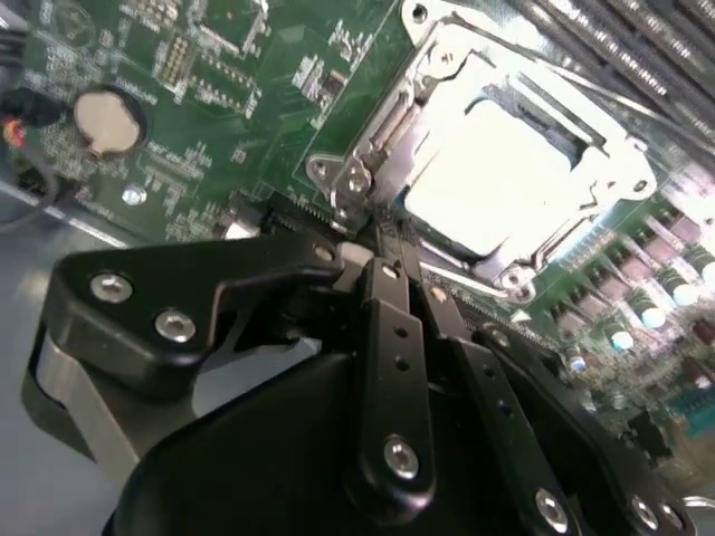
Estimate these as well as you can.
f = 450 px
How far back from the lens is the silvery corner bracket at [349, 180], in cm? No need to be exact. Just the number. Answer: 15
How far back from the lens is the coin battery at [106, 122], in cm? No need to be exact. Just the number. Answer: 14
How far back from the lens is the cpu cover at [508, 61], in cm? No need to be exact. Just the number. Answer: 13
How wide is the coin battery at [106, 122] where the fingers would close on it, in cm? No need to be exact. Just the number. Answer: 2
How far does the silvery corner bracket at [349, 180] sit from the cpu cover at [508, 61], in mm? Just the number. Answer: 59
